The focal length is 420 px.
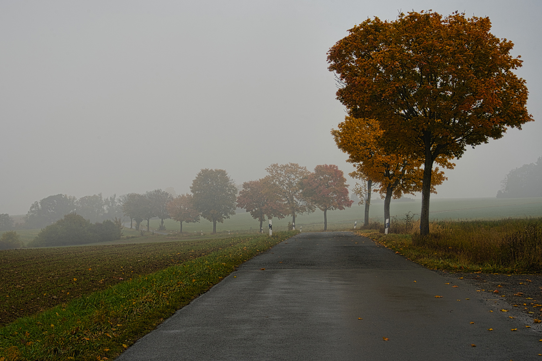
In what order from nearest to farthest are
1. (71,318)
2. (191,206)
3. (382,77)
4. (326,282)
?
1. (71,318)
2. (326,282)
3. (382,77)
4. (191,206)

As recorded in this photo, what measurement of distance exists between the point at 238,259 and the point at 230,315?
7.62 m

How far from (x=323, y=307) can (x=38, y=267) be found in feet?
50.4

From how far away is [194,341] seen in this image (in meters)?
5.37

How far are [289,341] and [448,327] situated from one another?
7.86 feet

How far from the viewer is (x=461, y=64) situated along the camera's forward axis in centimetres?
1579

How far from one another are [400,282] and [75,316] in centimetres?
693

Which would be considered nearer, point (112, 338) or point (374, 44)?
point (112, 338)

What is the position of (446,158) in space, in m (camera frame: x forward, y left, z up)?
(25.02, -10.43, 1.30)

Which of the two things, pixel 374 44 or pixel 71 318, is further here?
pixel 374 44

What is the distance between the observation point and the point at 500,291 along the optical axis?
8663 mm

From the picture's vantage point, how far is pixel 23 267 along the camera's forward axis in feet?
60.9

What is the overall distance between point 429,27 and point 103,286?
48.2 ft

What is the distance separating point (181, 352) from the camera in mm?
4963

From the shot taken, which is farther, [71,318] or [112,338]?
[71,318]

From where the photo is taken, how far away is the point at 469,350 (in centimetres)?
498

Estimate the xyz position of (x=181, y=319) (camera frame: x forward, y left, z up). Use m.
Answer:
(6.59, 1.40, -2.20)

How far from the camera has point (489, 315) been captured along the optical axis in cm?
667

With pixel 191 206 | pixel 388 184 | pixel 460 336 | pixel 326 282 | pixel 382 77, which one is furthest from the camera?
pixel 191 206

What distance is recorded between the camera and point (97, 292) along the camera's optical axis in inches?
393

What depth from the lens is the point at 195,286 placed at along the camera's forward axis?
9.33 metres

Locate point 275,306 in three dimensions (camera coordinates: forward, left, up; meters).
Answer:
(7.46, -0.07, -2.24)

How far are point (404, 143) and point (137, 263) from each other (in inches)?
503
